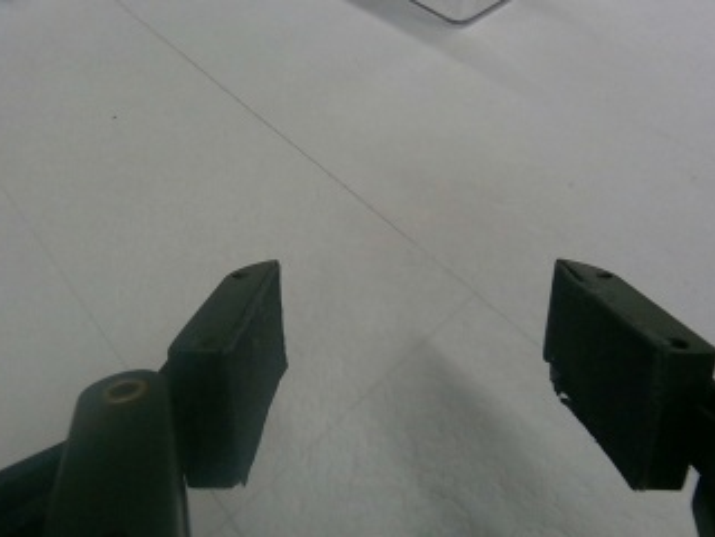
deeper of the point at (x=233, y=90) and the point at (x=204, y=191) = point at (x=233, y=90)
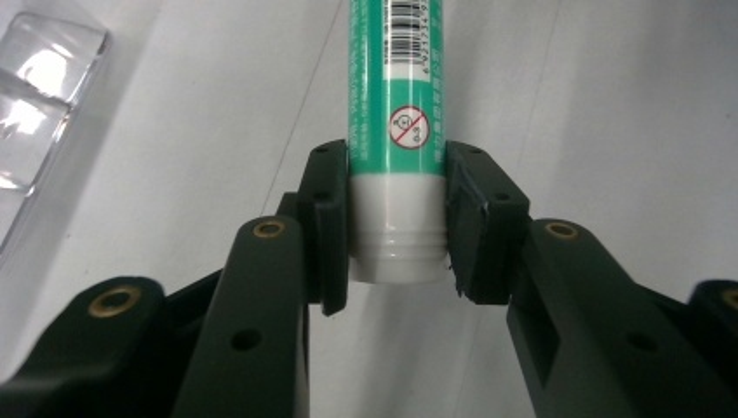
deeper of the glue stick near (x=395, y=105) and the point at (x=192, y=51) = point at (x=192, y=51)
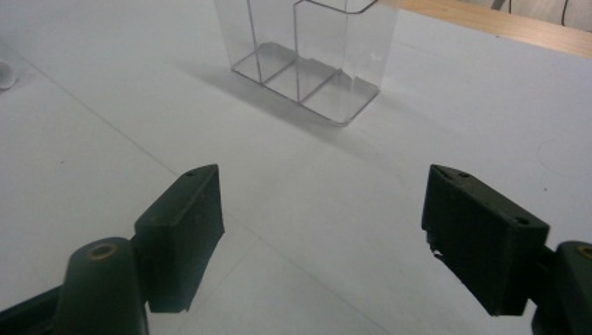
deeper of the point at (x=511, y=101) and the point at (x=524, y=194) = point at (x=511, y=101)
